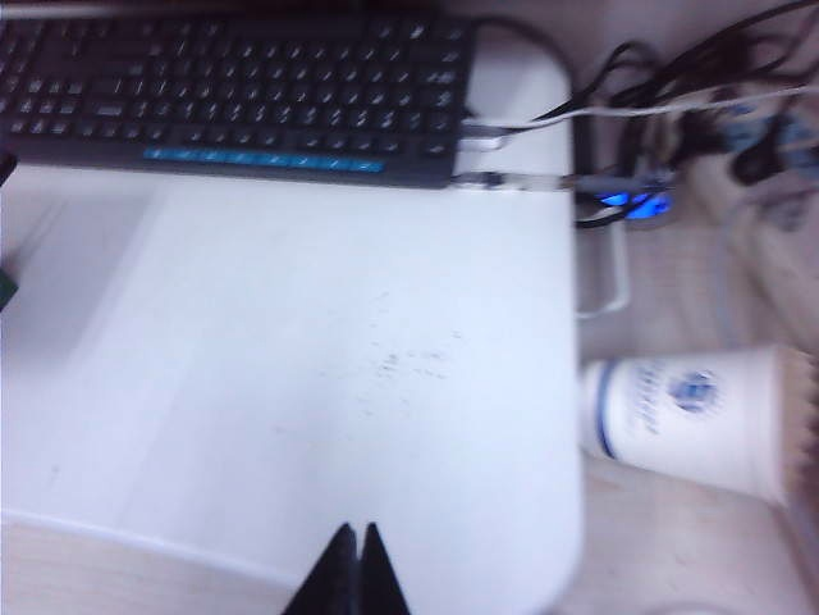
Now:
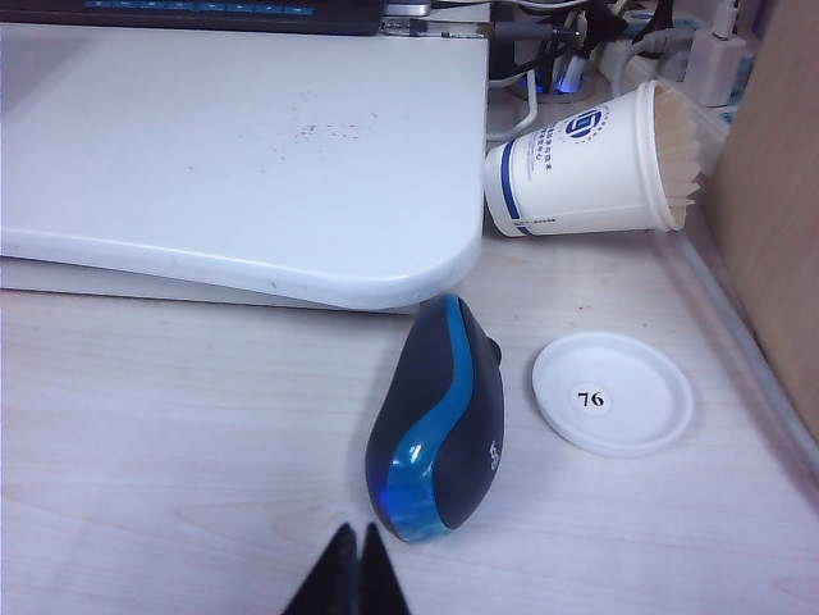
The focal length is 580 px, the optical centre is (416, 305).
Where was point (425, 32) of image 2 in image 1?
[501, 185]
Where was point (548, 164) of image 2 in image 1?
[652, 428]
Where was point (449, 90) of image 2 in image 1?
[533, 282]
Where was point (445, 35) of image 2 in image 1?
[524, 189]
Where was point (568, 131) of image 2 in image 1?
[678, 396]
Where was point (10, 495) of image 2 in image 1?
out of view
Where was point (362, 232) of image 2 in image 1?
[461, 537]
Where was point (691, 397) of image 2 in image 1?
out of view
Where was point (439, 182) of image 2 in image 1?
[534, 449]
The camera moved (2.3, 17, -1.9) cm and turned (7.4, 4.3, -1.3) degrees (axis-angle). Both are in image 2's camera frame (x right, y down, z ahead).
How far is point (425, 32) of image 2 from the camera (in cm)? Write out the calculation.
In image 1: (501, 185)
Lens distortion: small
Corrected for the turn = (501, 185) rotated by (-7.4, -4.3, 1.3) degrees = (458, 264)
Disparity in y = 264 - 32 = 232 px
Pixels from centre = 264 - 305 = -41 px
Depth = (focal length * move down - pixels from centre * move ahead) / disparity = (580 * 17 - (-41) * (-1.9)) / 232 = (9860 - 77.9) / 232 = 9782.1 / 232 = 42.2 cm
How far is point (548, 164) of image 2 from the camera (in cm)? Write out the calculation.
In image 1: (652, 428)
Lens distortion: small
Corrected for the turn = (652, 428) rotated by (-7.4, -4.3, 1.3) degrees = (607, 509)
Disparity in y = 509 - 164 = 345 px
Pixels from centre = 509 - 305 = 204 px
Depth = (focal length * move down - pixels from centre * move ahead) / disparity = (580 * 17 - 204 * (-1.9)) / 345 = (9860 - (-387.6)) / 345 = 10247.6 / 345 = 29.7 cm
